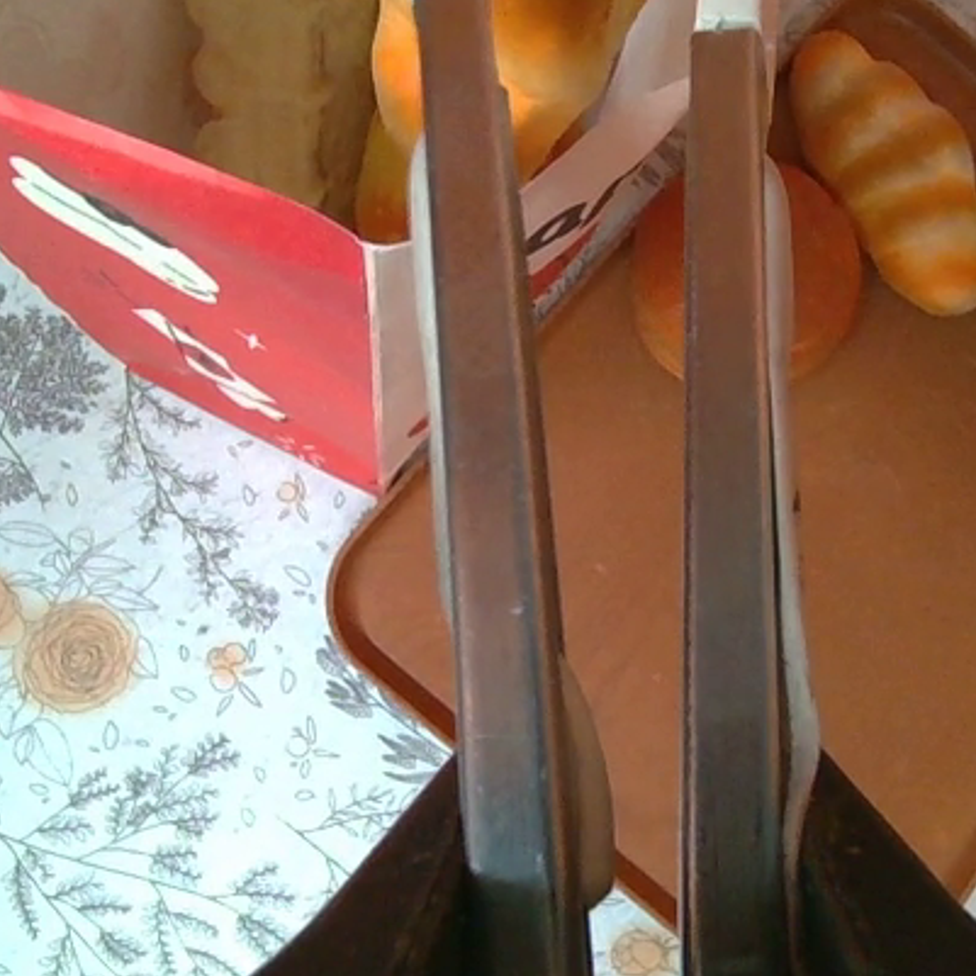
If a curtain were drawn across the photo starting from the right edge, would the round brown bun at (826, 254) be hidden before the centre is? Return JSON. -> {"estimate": "yes"}
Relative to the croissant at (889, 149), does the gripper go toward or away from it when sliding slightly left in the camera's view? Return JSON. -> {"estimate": "away from"}
